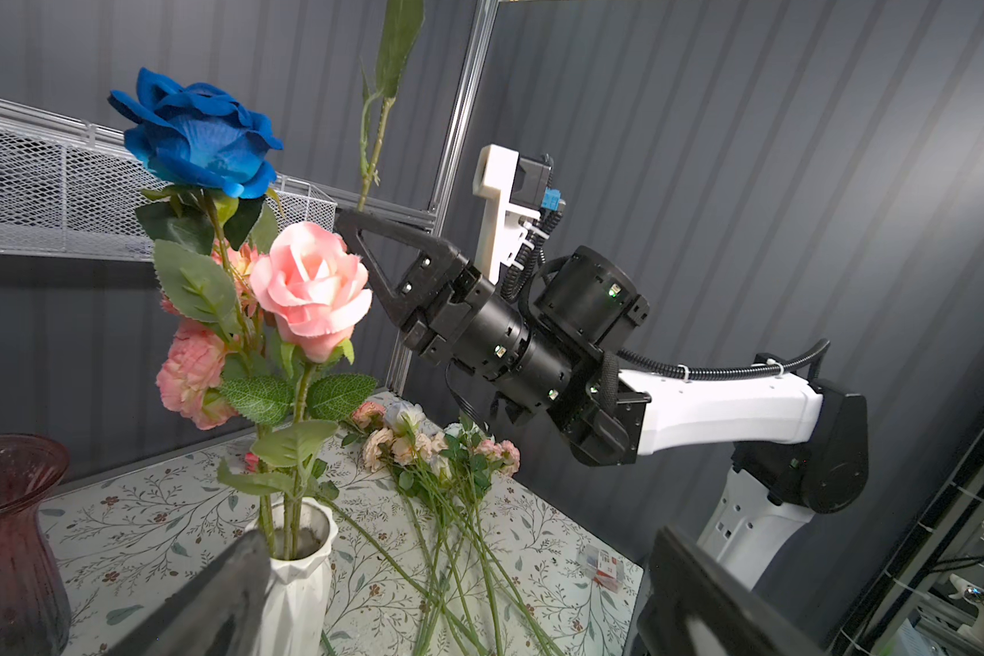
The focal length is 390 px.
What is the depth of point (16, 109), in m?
0.401
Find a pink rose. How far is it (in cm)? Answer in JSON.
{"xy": [307, 280], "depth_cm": 18.0}
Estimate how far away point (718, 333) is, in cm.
69.1
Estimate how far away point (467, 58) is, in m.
0.897
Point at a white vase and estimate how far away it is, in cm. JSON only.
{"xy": [288, 640], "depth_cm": 30.8}
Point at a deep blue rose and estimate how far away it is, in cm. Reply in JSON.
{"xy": [200, 141], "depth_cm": 19.8}
